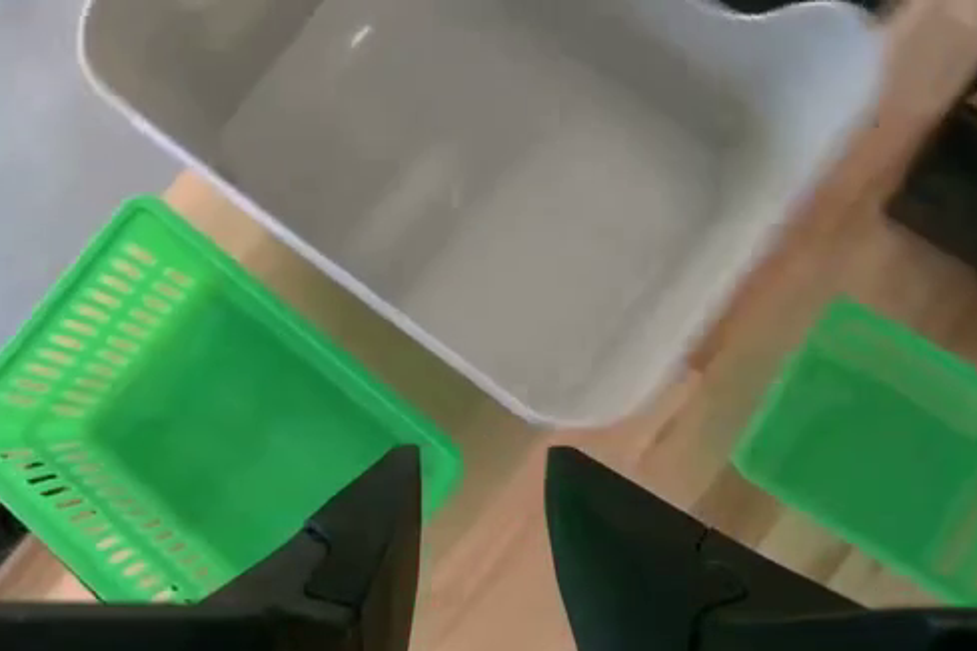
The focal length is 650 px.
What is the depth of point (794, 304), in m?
0.405
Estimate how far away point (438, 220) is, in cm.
27.5
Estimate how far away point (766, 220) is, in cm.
19.8
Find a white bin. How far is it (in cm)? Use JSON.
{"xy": [536, 162], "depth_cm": 27.3}
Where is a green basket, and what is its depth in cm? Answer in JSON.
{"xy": [166, 420], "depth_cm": 27.2}
